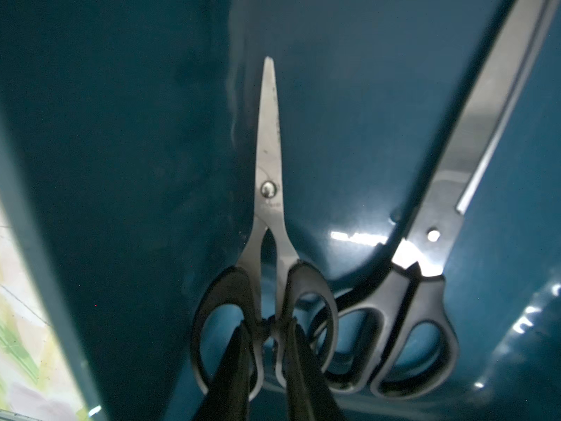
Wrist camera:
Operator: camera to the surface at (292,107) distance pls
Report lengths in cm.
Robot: 8.1cm
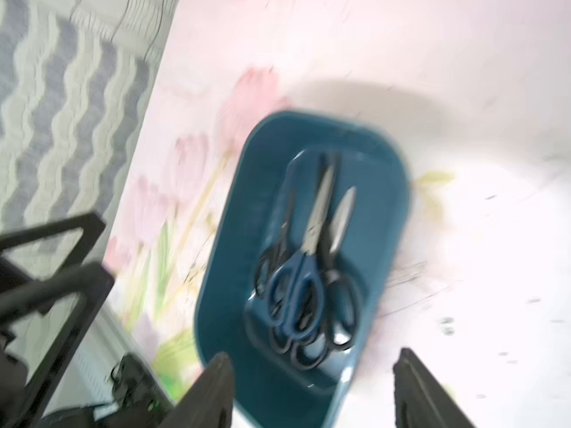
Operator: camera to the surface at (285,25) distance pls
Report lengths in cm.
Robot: 35.4cm
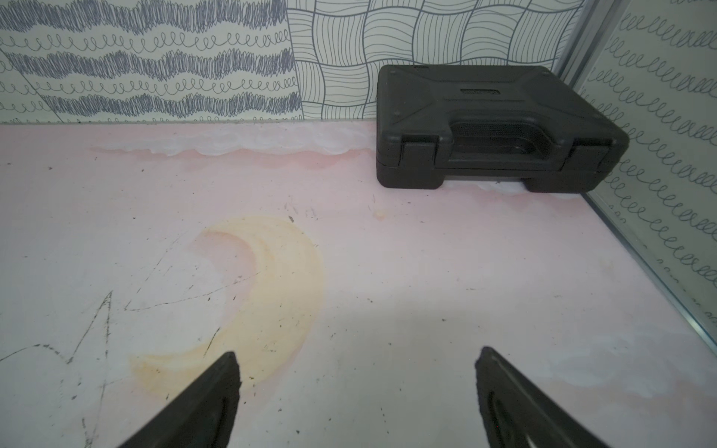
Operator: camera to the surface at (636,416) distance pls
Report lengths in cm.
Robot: 14.9cm
